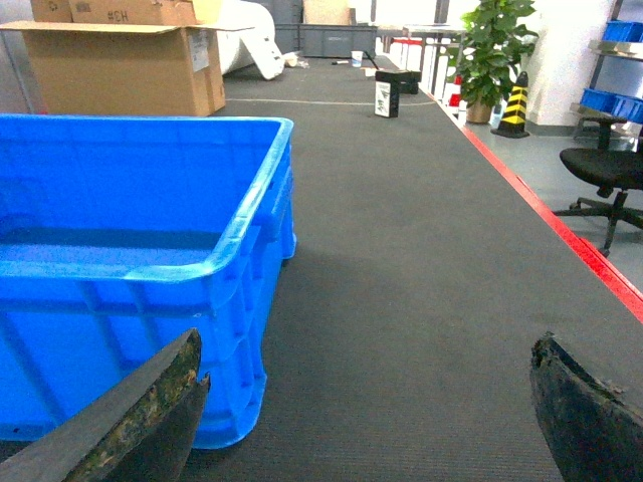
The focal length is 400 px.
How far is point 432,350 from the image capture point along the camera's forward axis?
391mm

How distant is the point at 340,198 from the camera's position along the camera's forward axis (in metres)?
0.719

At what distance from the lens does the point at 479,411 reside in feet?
1.092

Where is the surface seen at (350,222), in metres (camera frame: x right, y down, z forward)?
(0.035, -0.041, 0.634)

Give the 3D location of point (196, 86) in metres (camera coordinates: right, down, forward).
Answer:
(-0.378, -0.467, 1.158)

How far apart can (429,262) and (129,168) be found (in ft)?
1.342

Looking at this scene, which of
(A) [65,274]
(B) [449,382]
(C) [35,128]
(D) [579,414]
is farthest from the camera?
(C) [35,128]

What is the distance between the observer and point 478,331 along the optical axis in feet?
1.363

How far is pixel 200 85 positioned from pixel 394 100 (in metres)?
0.585

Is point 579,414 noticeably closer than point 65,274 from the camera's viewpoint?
Yes

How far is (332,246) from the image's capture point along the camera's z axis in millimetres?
562

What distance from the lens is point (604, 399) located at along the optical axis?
0.250 feet

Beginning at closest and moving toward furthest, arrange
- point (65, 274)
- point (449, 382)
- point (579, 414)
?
point (579, 414)
point (65, 274)
point (449, 382)

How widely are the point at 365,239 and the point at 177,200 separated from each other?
0.865ft

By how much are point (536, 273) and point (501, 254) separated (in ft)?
0.180

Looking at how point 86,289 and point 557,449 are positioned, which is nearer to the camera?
point 557,449

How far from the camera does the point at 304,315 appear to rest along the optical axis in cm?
43.5

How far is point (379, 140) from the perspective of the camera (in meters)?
1.034

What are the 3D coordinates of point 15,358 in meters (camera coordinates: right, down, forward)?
(-0.192, 0.068, 0.248)

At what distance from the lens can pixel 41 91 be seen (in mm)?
1173

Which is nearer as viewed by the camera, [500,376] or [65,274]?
[65,274]

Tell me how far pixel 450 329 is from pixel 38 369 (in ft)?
1.153

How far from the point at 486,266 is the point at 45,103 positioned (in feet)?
4.321
